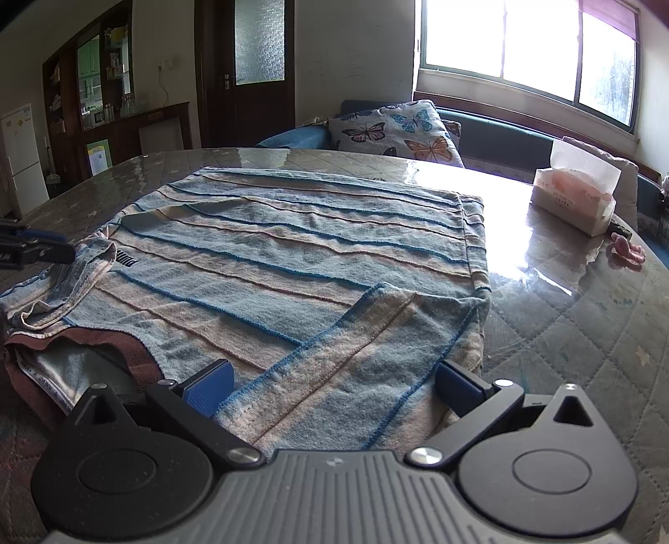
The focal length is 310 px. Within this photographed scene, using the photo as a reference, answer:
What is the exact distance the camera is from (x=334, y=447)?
0.117 metres

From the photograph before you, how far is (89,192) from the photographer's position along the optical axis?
0.453 m

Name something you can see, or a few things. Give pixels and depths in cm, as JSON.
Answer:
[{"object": "quilted table", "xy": [586, 335], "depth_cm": 17.5}, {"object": "striped T-shirt", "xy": [293, 268], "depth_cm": 23.5}, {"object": "tissue box", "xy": [575, 197], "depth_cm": 32.0}]

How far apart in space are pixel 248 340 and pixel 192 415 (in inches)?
4.02

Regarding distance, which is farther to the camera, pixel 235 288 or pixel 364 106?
pixel 364 106

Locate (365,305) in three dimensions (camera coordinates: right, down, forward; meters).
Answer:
(0.019, 0.010, 0.184)

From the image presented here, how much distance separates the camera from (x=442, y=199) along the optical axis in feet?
1.158

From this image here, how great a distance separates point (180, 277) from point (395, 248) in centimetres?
17.7

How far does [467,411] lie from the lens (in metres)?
0.101

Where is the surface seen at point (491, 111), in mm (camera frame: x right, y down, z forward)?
(1073, -1209, 1661)

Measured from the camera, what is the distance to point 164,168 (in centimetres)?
51.8

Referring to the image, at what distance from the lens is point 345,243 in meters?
0.267

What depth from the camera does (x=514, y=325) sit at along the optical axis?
7.33 inches

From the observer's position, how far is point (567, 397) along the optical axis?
0.070 meters

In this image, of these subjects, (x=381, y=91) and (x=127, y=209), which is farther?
(x=381, y=91)

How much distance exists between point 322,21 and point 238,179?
6.084ft

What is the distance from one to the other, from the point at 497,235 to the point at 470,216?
0.038 metres

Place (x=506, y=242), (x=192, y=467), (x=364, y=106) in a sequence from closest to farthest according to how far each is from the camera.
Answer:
(x=192, y=467) → (x=506, y=242) → (x=364, y=106)
